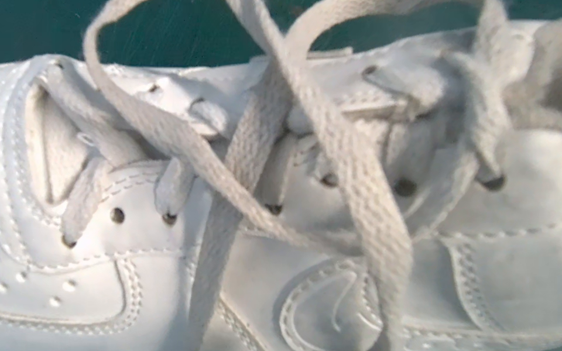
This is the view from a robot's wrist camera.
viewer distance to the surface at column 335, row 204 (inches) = 3.4
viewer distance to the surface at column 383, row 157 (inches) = 3.3
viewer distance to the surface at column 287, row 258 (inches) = 3.8
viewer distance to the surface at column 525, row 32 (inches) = 3.6
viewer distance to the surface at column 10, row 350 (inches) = 4.0
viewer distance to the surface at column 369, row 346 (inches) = 4.2
